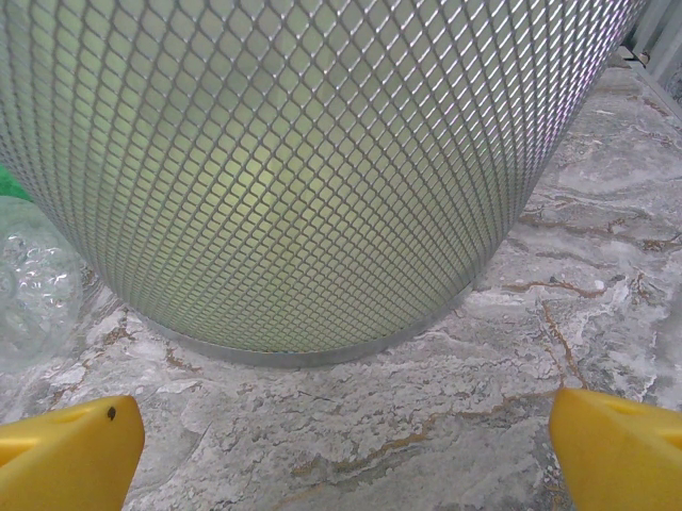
the spot at x=451, y=170 depth from viewpoint ... 9.6cm
depth of the spot at x=103, y=199 ... 9.4cm
front-most of the spot at x=501, y=124, the spot at x=405, y=341 ... The spot at x=501, y=124
closer to camera (the spot at x=330, y=378 vs the spot at x=91, y=416) ... The spot at x=91, y=416
depth at the spot at x=162, y=367 ... 16.3cm
